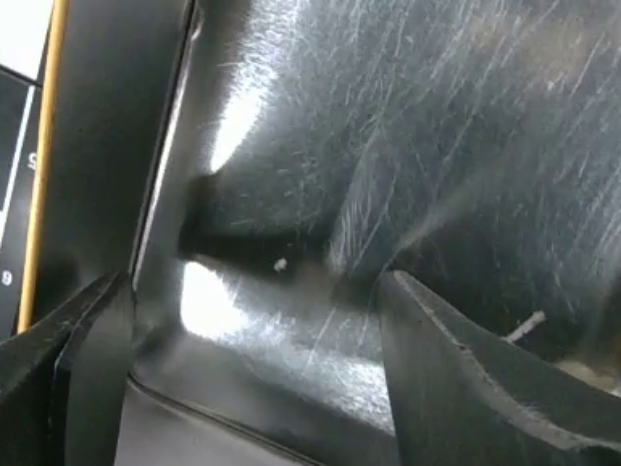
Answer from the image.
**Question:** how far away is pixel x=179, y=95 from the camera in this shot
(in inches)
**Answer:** 5.5

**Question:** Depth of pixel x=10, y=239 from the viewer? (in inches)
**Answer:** 6.2

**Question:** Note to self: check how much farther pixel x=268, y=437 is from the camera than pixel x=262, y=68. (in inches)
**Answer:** 1.3

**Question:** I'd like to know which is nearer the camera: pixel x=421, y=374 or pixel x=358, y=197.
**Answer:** pixel x=421, y=374

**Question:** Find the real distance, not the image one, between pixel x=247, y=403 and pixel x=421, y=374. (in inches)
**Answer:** 2.6

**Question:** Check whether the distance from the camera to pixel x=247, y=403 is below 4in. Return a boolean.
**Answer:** False

